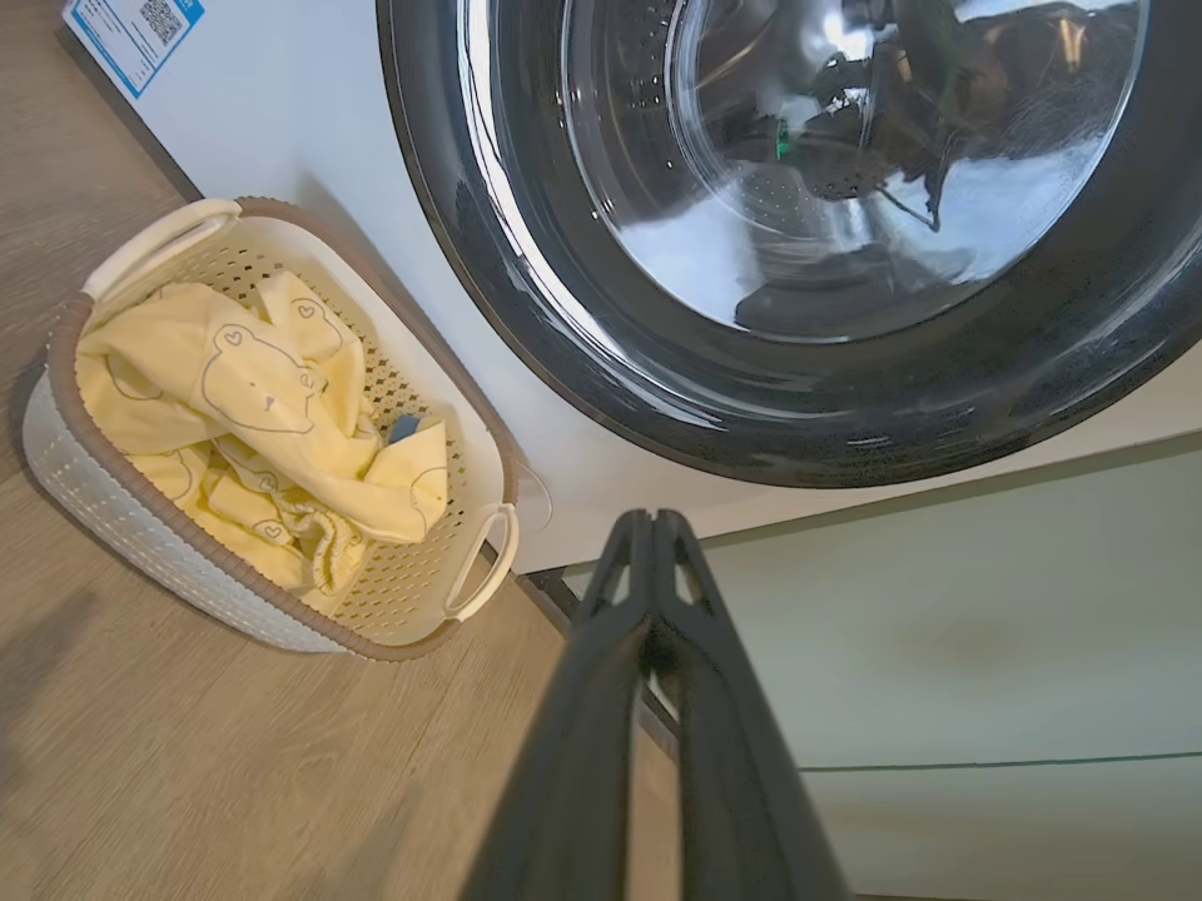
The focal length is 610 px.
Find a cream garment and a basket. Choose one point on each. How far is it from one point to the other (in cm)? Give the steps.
Cream garment: pixel (219, 379), depth ~ 37.1 cm
Basket: pixel (224, 242), depth ~ 38.8 cm
Difference in the image plane ~ 9.4 cm
Depth difference = 38.8 - 37.1 = 1.7 cm
Distance = sqrt(difference in the image plane**2 + depth difference**2) = sqrt(9.4**2 + 1.7**2) = 9.6 cm
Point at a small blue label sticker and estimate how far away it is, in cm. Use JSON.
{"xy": [140, 51], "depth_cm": 42.7}
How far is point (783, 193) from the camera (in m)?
0.404
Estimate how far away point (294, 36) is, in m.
0.398
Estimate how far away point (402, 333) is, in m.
0.502
